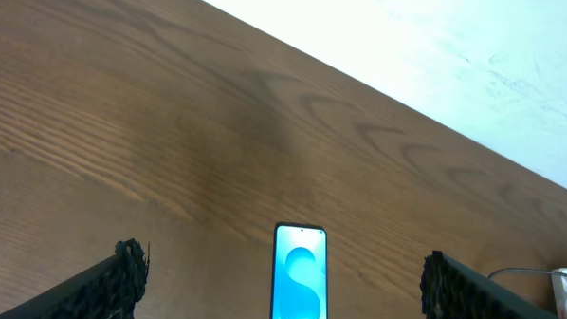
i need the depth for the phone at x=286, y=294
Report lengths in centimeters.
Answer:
38.4
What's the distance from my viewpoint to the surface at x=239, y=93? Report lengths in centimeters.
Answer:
48.2
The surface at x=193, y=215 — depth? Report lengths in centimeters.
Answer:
38.9
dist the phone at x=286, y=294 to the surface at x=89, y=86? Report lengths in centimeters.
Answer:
37.3
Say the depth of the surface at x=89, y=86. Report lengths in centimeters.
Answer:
40.5
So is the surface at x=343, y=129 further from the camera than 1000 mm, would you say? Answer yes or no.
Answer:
no
